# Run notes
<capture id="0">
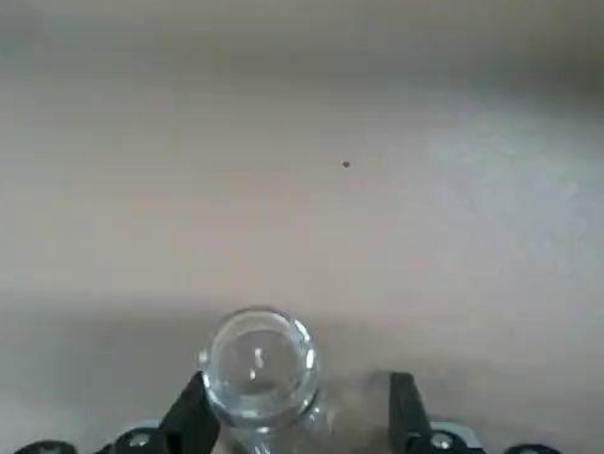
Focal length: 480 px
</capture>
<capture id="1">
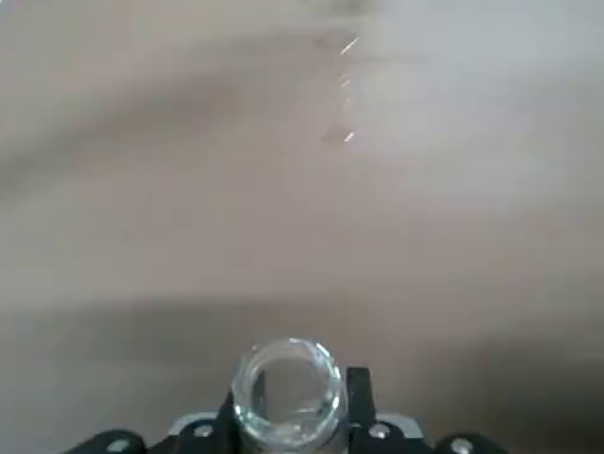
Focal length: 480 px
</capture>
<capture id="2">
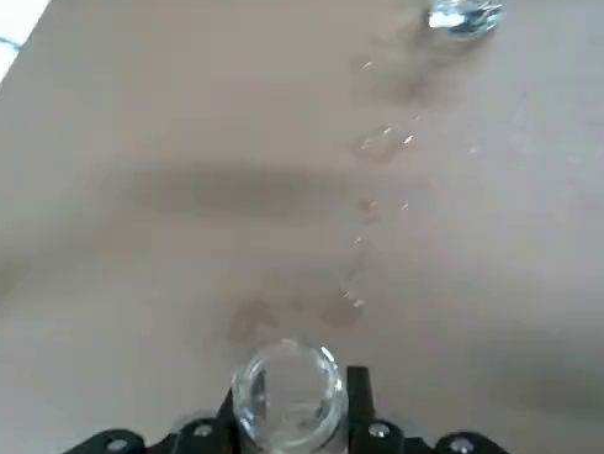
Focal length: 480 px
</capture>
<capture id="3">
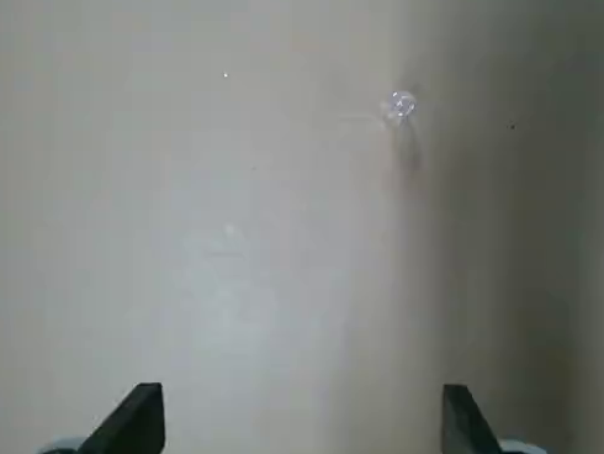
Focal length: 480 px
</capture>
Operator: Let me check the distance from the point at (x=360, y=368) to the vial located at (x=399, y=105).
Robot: About 12.6 inches
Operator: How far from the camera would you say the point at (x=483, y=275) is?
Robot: About 22.0 inches
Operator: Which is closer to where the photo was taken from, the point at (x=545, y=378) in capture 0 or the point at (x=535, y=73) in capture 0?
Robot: The point at (x=545, y=378) in capture 0
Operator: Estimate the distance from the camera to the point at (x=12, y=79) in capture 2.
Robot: About 17.4 inches
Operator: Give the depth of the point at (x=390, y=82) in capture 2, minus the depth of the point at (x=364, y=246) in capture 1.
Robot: 2.0 inches
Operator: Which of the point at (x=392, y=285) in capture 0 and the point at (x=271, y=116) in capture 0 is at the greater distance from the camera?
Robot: The point at (x=271, y=116) in capture 0
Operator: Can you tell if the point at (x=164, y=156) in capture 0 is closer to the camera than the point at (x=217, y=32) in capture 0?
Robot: Yes
